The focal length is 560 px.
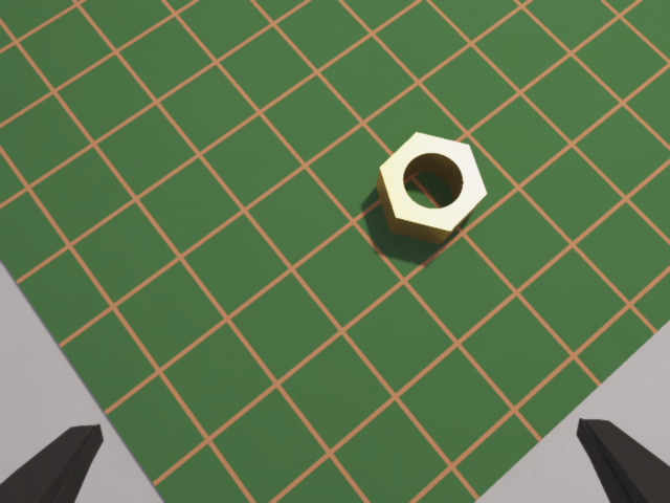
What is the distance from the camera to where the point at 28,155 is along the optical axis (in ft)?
0.820

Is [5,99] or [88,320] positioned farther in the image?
[5,99]

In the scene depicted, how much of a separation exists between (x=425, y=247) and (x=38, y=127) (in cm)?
18.2

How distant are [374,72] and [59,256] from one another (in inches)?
6.41

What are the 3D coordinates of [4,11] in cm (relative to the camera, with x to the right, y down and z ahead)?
(-15.9, -11.6, 27.0)

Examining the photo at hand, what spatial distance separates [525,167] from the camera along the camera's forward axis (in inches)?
9.92

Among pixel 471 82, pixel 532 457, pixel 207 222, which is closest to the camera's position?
pixel 532 457

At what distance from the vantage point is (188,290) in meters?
0.235

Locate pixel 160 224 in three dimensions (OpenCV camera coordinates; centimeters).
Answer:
(-7.5, -1.2, 24.2)

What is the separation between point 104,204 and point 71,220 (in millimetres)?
15

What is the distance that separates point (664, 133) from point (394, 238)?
13.6 cm

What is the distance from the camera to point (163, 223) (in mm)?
242

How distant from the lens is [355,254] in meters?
0.240

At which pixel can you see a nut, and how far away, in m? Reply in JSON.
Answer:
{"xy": [438, 163], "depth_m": 0.240}

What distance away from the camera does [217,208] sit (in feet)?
0.803

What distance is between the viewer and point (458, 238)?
0.796 feet

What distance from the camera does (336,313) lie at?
0.765 feet
